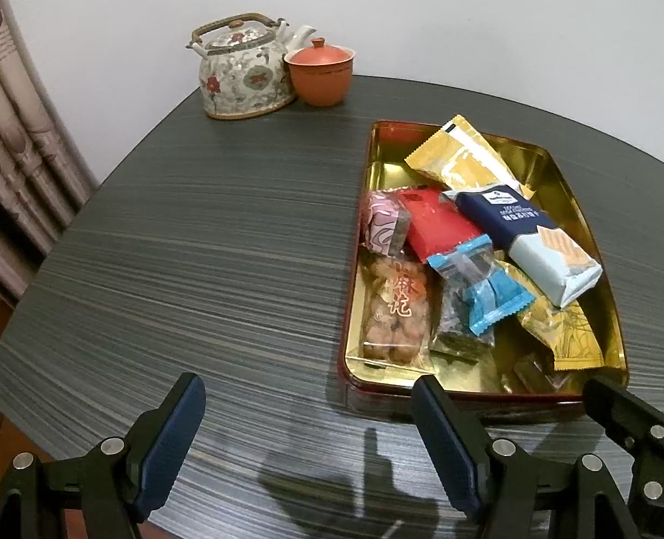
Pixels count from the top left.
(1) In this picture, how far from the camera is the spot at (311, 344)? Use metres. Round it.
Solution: 0.21 m
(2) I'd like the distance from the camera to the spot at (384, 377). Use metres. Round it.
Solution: 0.19 m
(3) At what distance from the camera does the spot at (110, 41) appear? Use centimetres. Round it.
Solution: 44 cm
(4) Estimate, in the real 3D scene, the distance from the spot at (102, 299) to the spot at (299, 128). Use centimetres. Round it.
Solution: 28 cm
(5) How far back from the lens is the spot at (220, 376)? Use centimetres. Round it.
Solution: 19 cm
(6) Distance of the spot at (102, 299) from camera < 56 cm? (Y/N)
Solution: Y
